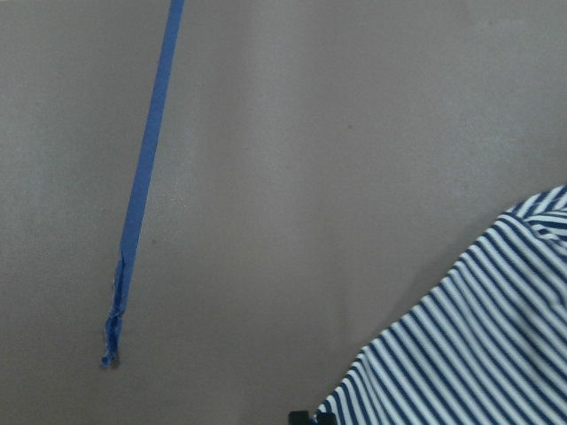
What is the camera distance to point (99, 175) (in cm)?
24.7

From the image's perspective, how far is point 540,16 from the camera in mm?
274

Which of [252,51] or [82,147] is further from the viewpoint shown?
[252,51]

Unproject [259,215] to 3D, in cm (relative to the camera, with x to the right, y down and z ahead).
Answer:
(-1.4, 0.0, 23.0)

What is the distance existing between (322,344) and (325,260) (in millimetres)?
43

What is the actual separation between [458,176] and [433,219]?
31 millimetres

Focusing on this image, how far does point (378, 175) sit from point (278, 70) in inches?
3.88

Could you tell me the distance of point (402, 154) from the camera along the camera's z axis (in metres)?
0.24

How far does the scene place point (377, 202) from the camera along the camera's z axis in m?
0.23

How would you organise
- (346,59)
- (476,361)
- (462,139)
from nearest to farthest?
(476,361) < (462,139) < (346,59)

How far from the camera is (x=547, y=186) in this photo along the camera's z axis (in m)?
0.23

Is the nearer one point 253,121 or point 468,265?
point 468,265

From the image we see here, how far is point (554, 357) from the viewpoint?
0.18 m

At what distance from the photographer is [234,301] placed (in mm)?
212

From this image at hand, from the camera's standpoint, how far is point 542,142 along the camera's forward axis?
0.24m

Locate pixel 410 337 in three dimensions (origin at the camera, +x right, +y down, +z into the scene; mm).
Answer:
(60, 58, 195)

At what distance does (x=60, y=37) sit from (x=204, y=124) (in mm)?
137

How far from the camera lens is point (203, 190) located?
0.24 meters

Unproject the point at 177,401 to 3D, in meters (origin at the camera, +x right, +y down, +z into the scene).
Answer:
(-0.050, 0.088, 0.195)

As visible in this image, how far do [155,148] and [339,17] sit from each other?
0.15 m

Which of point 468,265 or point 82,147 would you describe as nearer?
point 468,265

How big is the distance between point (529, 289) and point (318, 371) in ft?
0.35

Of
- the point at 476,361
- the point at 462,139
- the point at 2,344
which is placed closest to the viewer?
the point at 476,361
